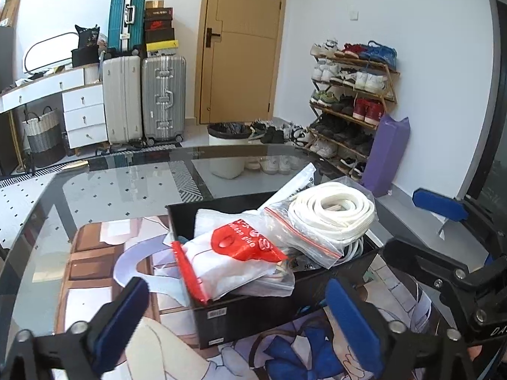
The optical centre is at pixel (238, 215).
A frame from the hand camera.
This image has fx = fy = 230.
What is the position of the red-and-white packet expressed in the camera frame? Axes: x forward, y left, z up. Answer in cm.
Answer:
(13.9, 1.0, -2.8)
